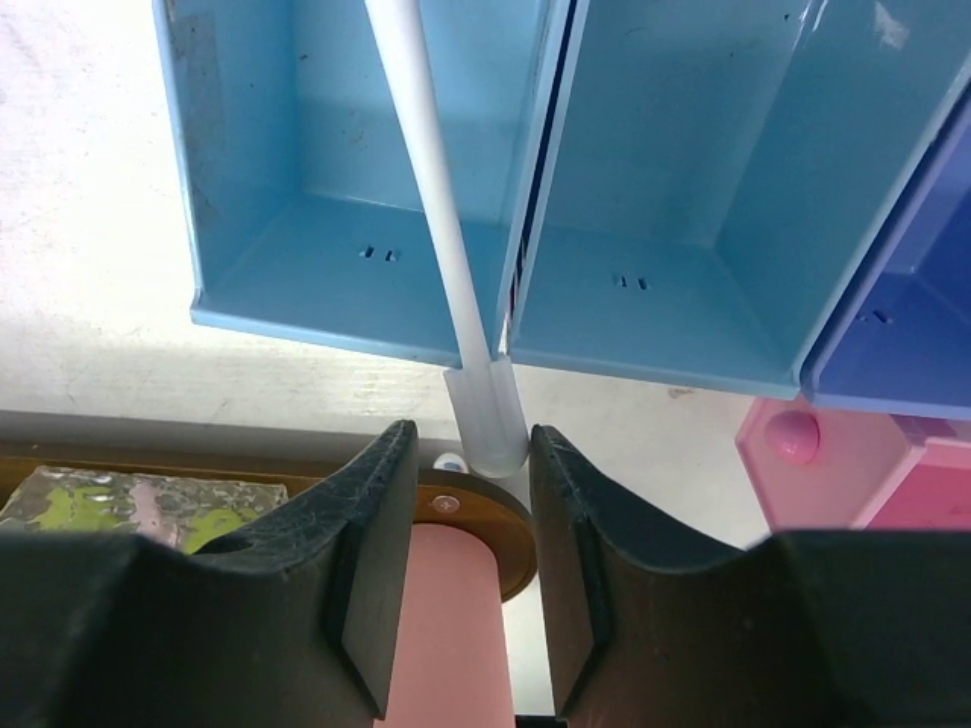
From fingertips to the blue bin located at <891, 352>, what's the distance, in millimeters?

It's 121 millimeters.

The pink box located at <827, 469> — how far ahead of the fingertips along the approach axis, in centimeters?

Looks like 1.8 centimeters.

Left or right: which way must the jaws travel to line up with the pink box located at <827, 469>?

Looks like right.

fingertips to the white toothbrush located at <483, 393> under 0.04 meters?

Yes

